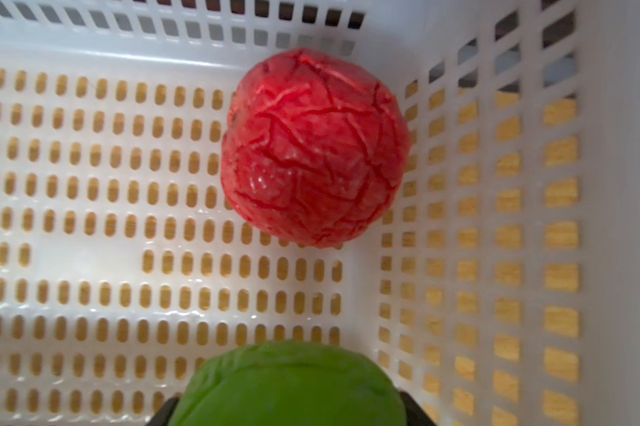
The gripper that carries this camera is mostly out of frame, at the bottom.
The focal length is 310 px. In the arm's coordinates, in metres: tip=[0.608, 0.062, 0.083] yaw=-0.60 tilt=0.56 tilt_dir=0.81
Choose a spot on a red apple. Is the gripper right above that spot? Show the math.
Red apple: pixel (314, 148)
Going straight down, the gripper lands at: (268, 355)
Offset right in the image ~ 0.007 m
Offset up in the image ~ 0.074 m
Image right, in the arm's axes = (cos(yaw), sin(yaw)) = (cos(-0.60), sin(-0.60)) = (0.825, -0.565)
Image up, in the arm's axes = (-sin(yaw), cos(yaw)) = (0.565, 0.825)
Move = offset right * image right + offset up * image up = 0.007 * (0.825, -0.565) + 0.074 * (0.565, 0.825) = (0.048, 0.057) m
Goal = tip + move = (0.608, 0.062) + (0.048, 0.057) = (0.656, 0.119) m
Length of the move = sqrt(0.048**2 + 0.057**2) = 0.075 m
Lined up (within 0.02 m)? 0.075 >= 0.02, so no
